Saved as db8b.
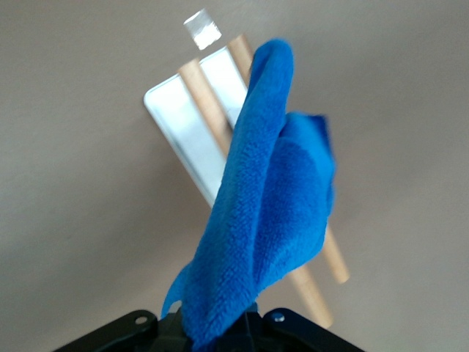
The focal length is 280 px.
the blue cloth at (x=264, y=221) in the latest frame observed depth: 13.5 cm
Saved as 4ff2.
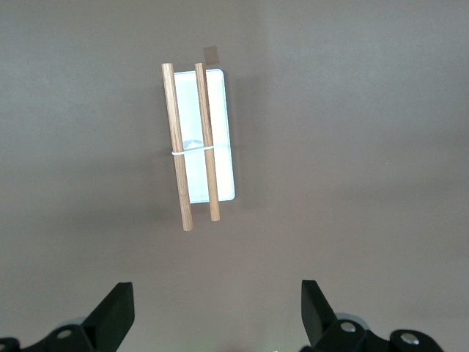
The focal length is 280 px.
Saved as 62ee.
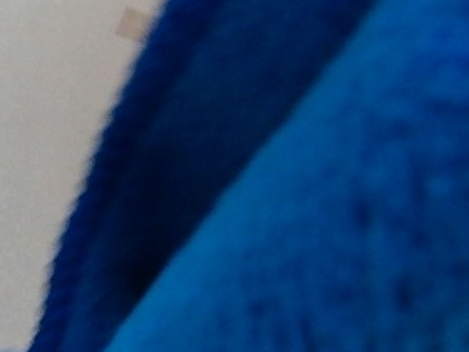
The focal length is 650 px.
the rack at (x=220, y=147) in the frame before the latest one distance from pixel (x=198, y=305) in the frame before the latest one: 35.1 cm
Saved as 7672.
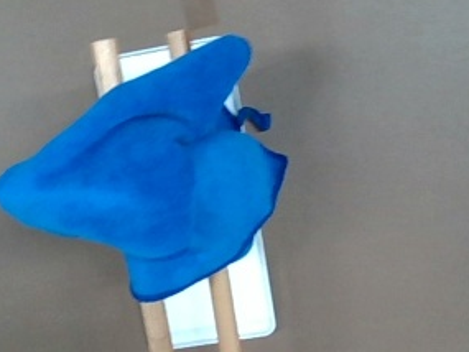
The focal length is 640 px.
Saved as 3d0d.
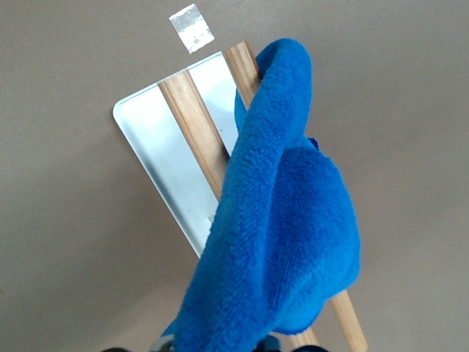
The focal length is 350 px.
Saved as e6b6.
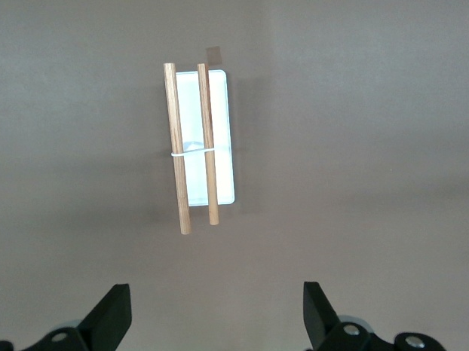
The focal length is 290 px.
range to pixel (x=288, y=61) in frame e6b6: 50.2 cm
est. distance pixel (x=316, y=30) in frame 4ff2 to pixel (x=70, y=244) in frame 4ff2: 62.1 cm
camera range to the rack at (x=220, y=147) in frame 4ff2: 52.8 cm
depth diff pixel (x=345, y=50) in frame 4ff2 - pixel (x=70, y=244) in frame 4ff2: -8.1 cm
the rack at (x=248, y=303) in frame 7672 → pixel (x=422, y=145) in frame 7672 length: 18.4 cm
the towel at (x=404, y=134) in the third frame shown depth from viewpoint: 7.6 cm
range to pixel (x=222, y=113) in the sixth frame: 51.7 cm
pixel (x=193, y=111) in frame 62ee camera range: 9.6 cm
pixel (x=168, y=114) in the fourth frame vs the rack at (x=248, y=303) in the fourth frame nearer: Pixel (x=168, y=114) in the fourth frame
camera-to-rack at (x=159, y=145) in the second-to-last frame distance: 28.0 cm
